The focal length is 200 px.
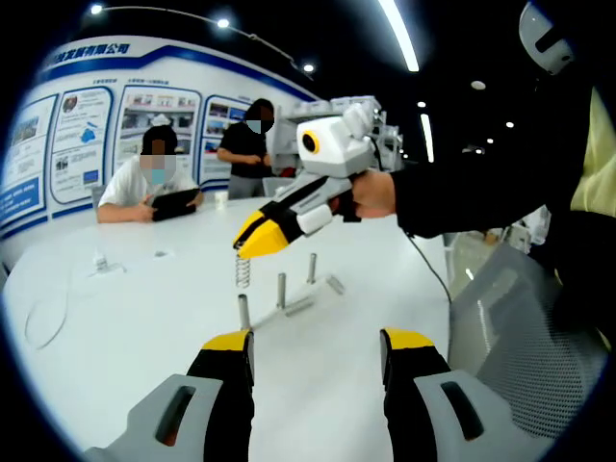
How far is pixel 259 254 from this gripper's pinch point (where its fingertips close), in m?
0.10

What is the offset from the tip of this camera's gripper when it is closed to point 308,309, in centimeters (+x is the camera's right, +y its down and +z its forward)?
(-1.1, 5.5, 18.8)

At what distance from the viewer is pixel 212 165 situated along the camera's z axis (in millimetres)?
2101

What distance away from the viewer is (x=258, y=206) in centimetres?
107.7

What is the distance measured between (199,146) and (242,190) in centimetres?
102.1

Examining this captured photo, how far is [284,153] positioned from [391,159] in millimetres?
1884

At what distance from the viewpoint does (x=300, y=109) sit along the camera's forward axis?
267.8 cm

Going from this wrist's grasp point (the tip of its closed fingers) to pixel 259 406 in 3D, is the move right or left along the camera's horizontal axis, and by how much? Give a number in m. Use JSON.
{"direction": "left", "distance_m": 0.056}

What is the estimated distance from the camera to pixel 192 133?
1742 mm

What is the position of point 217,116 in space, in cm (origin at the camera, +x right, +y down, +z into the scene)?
(-113.9, -141.1, 191.4)

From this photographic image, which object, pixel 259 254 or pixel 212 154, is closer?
pixel 259 254

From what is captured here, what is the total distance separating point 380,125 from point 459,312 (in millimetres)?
3062

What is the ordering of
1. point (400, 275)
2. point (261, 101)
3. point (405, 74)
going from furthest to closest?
point (405, 74) > point (261, 101) > point (400, 275)

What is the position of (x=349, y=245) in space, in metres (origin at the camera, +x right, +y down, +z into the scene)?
(0.108, 0.029, 0.600)

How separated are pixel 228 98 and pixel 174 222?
2.14m

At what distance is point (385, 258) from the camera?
53.1 centimetres

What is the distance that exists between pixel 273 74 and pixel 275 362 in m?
3.35

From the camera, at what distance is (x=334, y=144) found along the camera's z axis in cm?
18.5

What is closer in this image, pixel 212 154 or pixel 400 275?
pixel 400 275

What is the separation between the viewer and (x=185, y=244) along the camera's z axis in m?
0.48

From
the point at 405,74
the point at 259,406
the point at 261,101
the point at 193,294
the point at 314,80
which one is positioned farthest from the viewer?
the point at 314,80

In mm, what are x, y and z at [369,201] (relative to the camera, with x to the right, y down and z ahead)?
(65, -41, 230)

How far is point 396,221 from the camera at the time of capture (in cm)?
103.0

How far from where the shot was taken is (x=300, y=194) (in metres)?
0.23

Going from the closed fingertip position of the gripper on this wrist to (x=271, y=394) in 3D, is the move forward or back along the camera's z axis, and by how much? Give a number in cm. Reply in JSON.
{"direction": "forward", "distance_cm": 4.2}

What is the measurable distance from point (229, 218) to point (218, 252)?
1.150ft

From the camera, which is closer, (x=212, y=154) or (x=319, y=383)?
(x=319, y=383)
